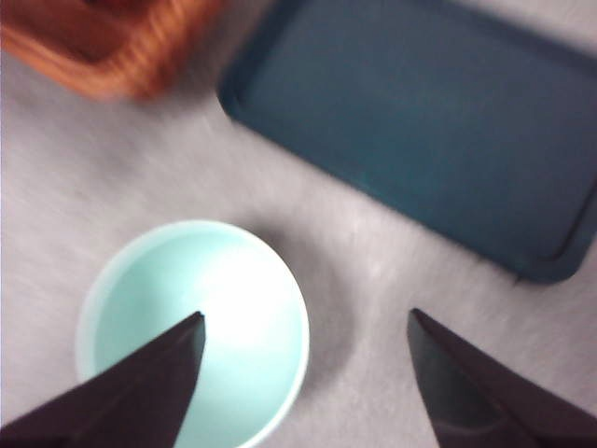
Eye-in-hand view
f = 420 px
Please find the distance between the empty bowl at (x=238, y=322) and the gripper's fingertips. (Unit: metres) Format: JSON
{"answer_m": 0.158}
